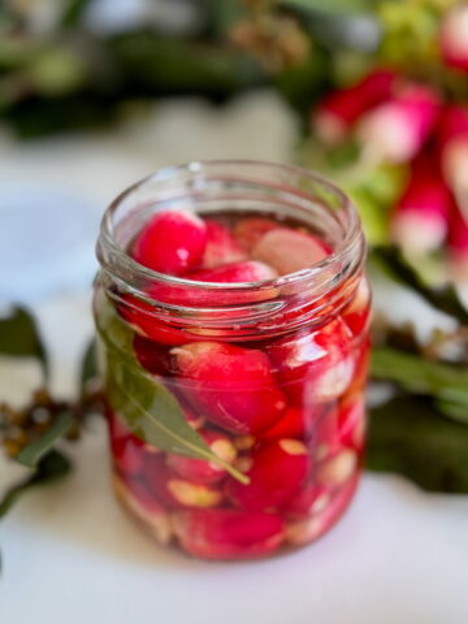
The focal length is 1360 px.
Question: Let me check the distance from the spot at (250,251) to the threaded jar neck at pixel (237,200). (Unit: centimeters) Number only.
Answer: 2.9

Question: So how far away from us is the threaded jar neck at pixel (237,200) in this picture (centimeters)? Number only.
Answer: 39.0

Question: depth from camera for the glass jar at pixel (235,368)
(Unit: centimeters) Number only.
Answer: 32.9

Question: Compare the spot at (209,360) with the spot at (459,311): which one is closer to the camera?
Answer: spot at (209,360)

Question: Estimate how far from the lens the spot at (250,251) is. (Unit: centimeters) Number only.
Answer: 36.6

